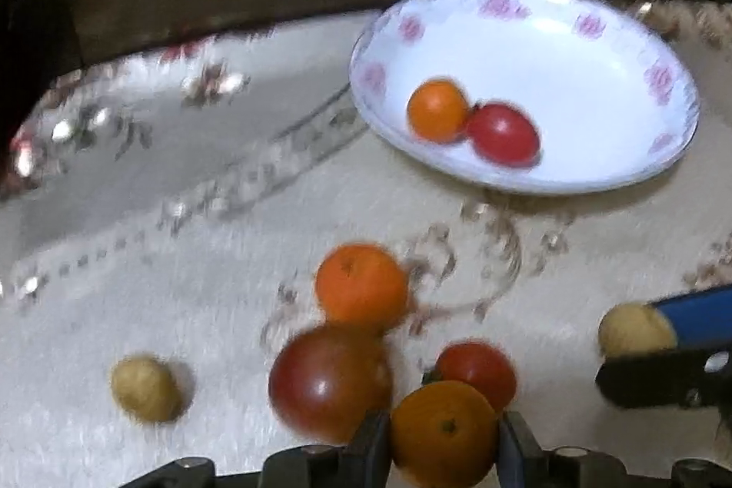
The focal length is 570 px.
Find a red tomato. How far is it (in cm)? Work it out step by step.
Location: (500, 132)
Edge pixels: (469, 118), (539, 153)
Size in the image = √((539 − 469)² + (153 − 118)²) = 78 px
Physical size ≈ 3.6 cm
Distance = focal length × physical size / size in the image = 570 × 3.6 / 78 = 26.3 cm
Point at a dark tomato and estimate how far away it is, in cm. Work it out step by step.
Location: (333, 372)
Edge pixels: (282, 419), (381, 340)
Size in the image = √((381 − 282)² + (419 − 340)²) = 127 px
Physical size ≈ 4.2 cm
Distance = focal length × physical size / size in the image = 570 × 4.2 / 127 = 18.9 cm
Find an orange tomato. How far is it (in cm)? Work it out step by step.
Location: (440, 108)
Edge pixels: (409, 99), (467, 119)
Size in the image = √((467 − 409)² + (119 − 99)²) = 61 px
Physical size ≈ 2.9 cm
Distance = focal length × physical size / size in the image = 570 × 2.9 / 61 = 27.1 cm
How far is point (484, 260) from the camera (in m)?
0.25
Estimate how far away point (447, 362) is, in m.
0.20
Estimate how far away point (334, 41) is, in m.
0.33
